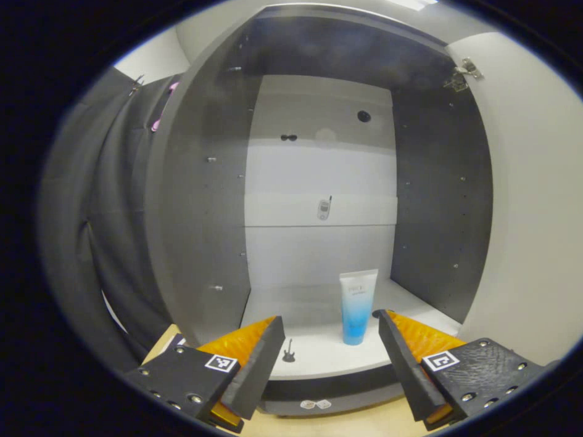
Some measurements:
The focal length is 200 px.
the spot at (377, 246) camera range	462 mm.
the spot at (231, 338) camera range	103 mm.
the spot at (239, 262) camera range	375 mm.
